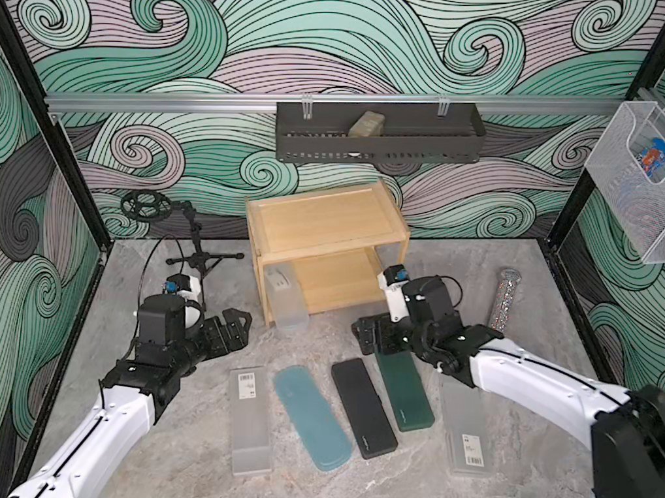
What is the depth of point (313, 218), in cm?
99.5
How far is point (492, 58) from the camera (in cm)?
91.9
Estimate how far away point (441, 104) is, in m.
0.955
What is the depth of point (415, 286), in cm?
71.1
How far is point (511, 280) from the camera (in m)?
1.100
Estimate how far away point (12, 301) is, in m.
0.904
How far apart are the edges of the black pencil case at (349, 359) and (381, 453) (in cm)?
19.4
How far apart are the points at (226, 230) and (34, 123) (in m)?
0.480
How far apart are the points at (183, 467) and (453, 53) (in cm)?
93.0
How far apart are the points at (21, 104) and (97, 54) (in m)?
0.180
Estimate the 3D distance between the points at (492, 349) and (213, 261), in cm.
71.8
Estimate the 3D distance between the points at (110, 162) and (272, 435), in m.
0.720
